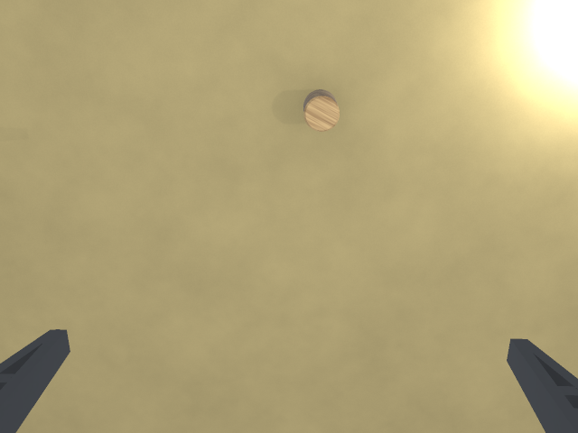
[INFO] depth at the cylinder at <321, 110>: 34 centimetres
[INFO] the spot at pixel <457, 71> depth: 36 centimetres
[INFO] depth to the spot at pixel <116, 147>: 38 centimetres
[INFO] nearer the camera, the spot at pixel <167, 400> or the spot at pixel <79, 124>: The spot at pixel <79, 124>
[INFO] camera-to-spot at pixel <570, 293> distance: 42 centimetres
[INFO] estimated depth of the spot at pixel <35, 140>: 38 centimetres
